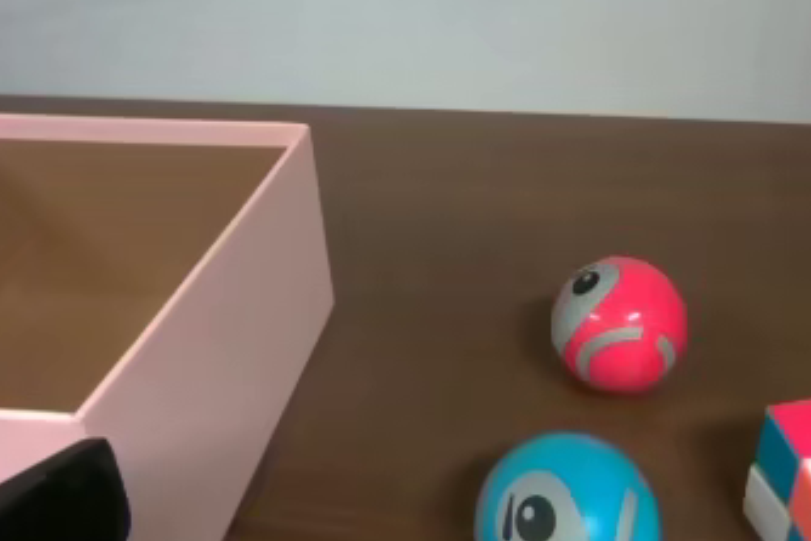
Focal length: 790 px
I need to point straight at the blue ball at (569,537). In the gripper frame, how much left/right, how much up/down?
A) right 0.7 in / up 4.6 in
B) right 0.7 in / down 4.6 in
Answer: B
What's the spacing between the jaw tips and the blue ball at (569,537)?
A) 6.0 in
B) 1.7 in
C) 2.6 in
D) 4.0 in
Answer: A
